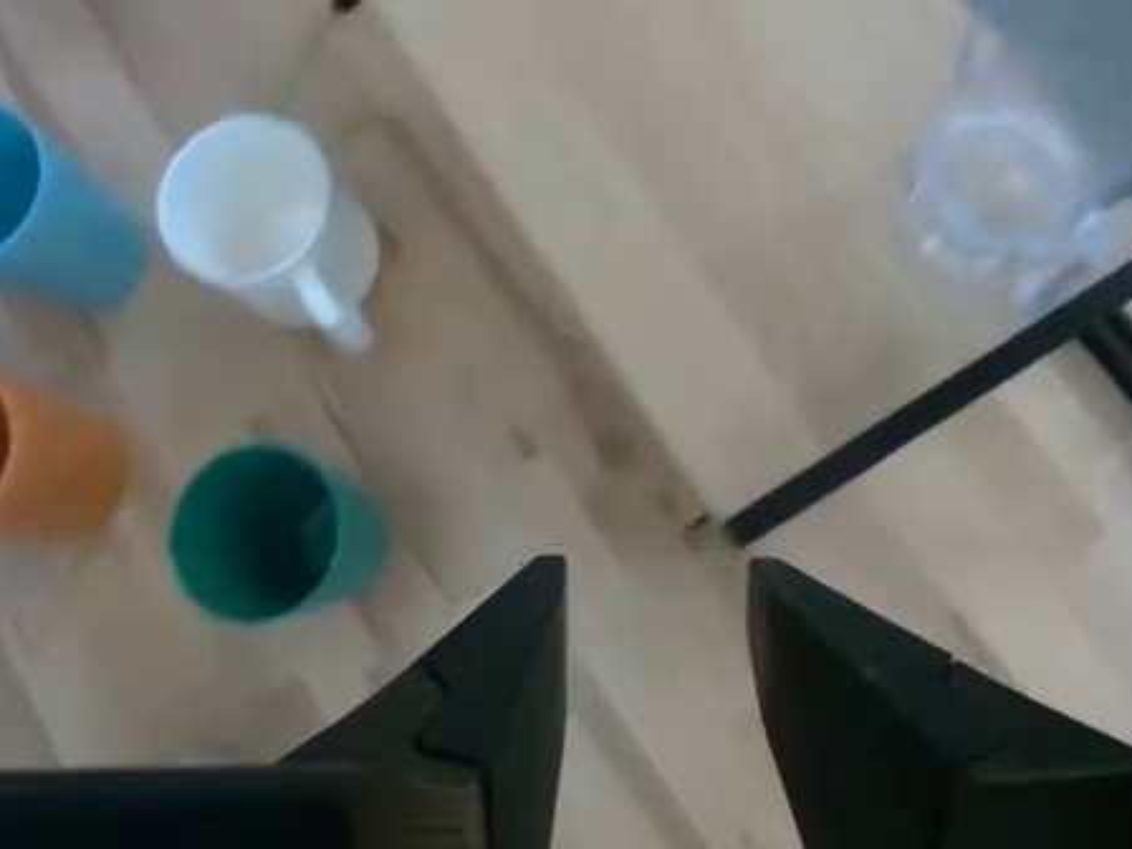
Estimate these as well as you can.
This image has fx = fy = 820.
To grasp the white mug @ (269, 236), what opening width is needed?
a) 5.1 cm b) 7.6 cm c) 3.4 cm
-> b
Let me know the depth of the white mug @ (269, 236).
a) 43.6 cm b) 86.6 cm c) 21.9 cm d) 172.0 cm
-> a
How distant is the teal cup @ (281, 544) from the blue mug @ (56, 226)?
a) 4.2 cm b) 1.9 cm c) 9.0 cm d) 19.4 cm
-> d
